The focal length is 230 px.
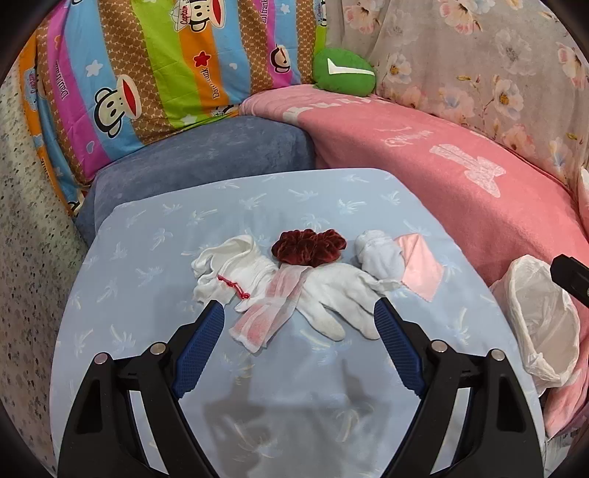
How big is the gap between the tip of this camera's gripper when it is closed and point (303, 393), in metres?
0.115

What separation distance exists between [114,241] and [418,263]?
51.0 centimetres

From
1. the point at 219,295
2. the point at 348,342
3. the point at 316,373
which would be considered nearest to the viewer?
the point at 316,373

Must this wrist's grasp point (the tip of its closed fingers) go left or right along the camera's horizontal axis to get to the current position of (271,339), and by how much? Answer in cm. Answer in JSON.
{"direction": "left", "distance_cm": 2.8}

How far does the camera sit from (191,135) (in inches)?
28.36

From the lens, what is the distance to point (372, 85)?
0.989 m

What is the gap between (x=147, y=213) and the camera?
0.376 meters

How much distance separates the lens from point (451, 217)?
42.1cm

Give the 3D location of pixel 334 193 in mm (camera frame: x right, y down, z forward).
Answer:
(63, -85, 401)

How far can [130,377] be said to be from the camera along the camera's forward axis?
54 millimetres

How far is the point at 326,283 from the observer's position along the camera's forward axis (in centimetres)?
24.3

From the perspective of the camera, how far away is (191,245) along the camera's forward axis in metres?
0.309

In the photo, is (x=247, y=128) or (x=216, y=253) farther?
(x=247, y=128)

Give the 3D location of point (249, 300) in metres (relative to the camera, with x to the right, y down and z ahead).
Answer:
(-0.055, 0.065, 0.235)

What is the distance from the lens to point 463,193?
0.382 meters

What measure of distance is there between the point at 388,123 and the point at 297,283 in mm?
650

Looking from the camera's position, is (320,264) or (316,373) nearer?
(316,373)

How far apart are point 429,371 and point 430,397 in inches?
0.62

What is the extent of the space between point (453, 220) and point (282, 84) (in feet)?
3.192

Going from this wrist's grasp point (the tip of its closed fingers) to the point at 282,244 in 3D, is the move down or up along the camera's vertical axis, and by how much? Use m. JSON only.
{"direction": "up", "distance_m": 0.030}

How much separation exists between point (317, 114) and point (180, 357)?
0.749 m

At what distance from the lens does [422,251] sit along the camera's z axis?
0.274m

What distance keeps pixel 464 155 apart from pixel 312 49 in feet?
3.103

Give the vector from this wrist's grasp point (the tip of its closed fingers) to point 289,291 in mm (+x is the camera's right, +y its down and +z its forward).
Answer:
(-10, 17, 96)

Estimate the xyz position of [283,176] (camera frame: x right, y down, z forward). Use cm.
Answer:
(-3.2, -12.9, 44.3)

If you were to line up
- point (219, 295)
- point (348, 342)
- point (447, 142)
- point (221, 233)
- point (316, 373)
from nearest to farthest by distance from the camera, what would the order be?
point (316, 373) → point (348, 342) → point (219, 295) → point (221, 233) → point (447, 142)
